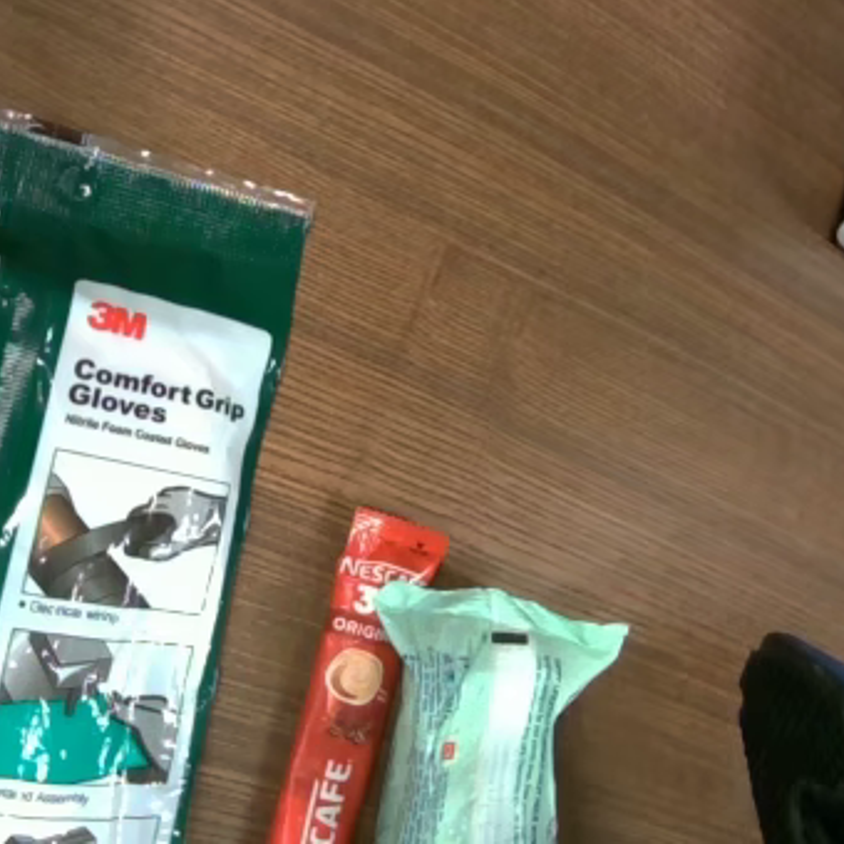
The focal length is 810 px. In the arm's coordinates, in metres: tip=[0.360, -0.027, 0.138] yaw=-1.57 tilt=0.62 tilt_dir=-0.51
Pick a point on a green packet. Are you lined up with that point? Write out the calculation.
Green packet: pixel (13, 351)
Where the gripper would land if it went straight down: (163, 555)
Offset right in the picture ≈ -0.041 m
Offset up in the picture ≈ 0.054 m
Picture right, in the arm's axes = (cos(yaw), sin(yaw)) = (cos(-1.57), sin(-1.57)) = (0.001, -1.000)
Picture up, in the arm's axes = (-sin(yaw), cos(yaw)) = (1.000, 0.001)
Move = offset right × picture right + offset up × picture up = -0.041 × (0.001, -1.000) + 0.054 × (1.000, 0.001) = (0.054, 0.041) m
Goal = tip + move = (0.360, -0.027) + (0.054, 0.041) = (0.414, 0.014) m
Distance to move = √(0.054² + 0.041²) = 0.068 m
Lined up (within 0.02 m)? 0.068 ≥ 0.02, so no
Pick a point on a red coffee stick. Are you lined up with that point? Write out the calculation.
Red coffee stick: pixel (393, 547)
Where the gripper would land if it went straight down: (163, 555)
Offset right in the picture ≈ 0.072 m
Offset up in the picture ≈ 0.000 m
Picture right, in the arm's axes = (cos(yaw), sin(yaw)) = (cos(-1.57), sin(-1.57)) = (0.001, -1.000)
Picture up, in the arm's axes = (-sin(yaw), cos(yaw)) = (1.000, 0.001)
Move = offset right × picture right + offset up × picture up = 0.072 × (0.001, -1.000) + 0.000 × (1.000, 0.001) = (0.000, -0.072) m
Goal = tip + move = (0.360, -0.027) + (0.000, -0.072) = (0.360, -0.099) m
Distance to move = √(0.000² + (-0.072)²) = 0.072 m
Lined up (within 0.02 m)? 0.072 ≥ 0.02, so no
